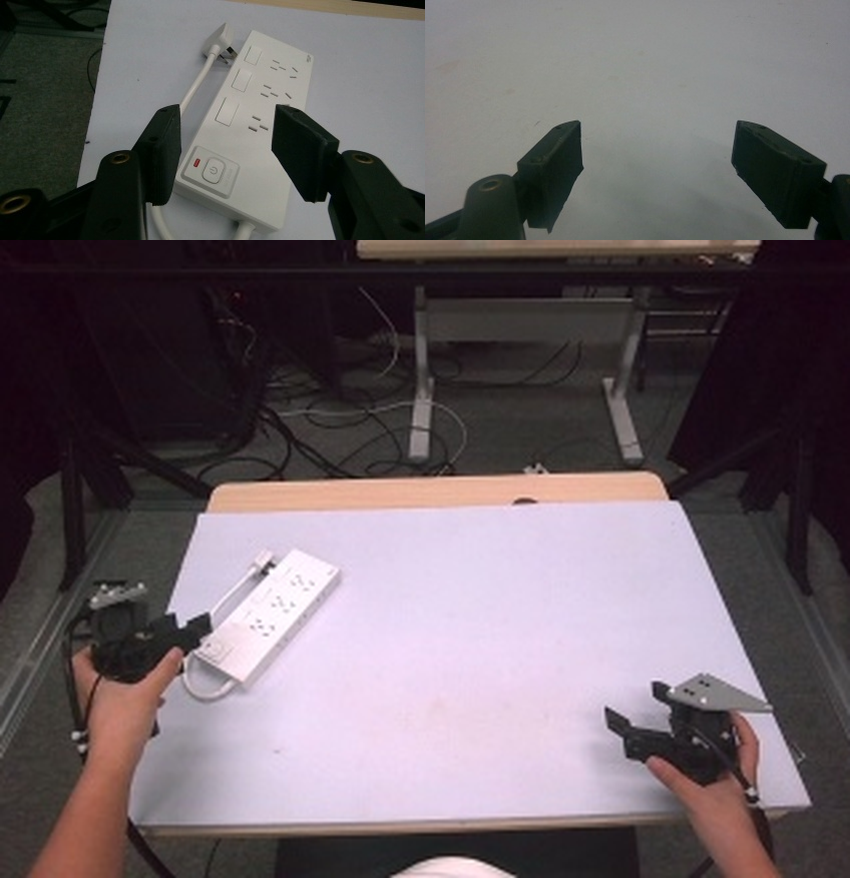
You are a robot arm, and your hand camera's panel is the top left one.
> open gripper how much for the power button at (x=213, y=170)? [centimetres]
About 1.3 centimetres.
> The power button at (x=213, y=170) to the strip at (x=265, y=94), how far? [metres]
About 0.098 metres.
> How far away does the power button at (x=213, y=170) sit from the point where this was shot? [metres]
About 0.160 metres.
